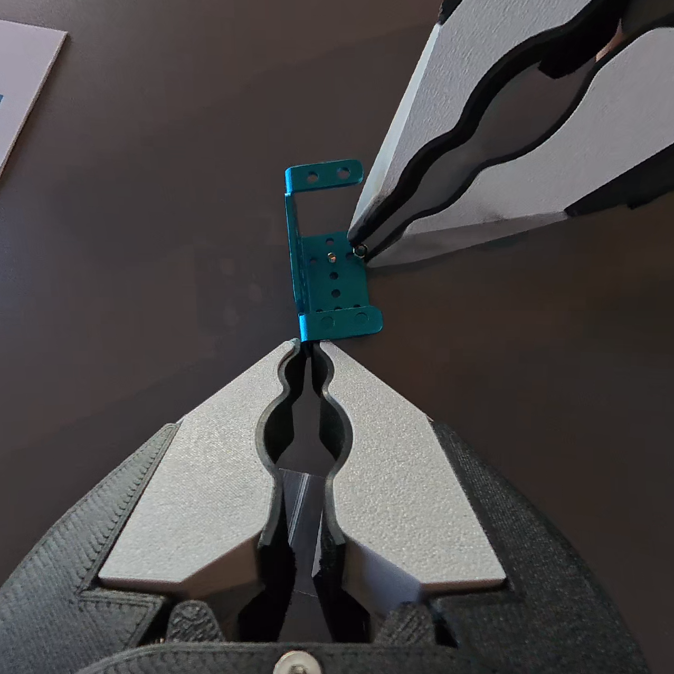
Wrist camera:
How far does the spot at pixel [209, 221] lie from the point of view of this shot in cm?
18 cm
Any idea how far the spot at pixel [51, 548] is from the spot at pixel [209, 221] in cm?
15 cm
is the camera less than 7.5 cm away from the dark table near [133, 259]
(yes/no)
no
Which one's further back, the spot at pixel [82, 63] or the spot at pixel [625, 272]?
the spot at pixel [82, 63]
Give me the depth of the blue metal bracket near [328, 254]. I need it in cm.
17 cm
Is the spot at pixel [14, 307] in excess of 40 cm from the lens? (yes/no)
no
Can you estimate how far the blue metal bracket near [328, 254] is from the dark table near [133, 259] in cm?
8 cm
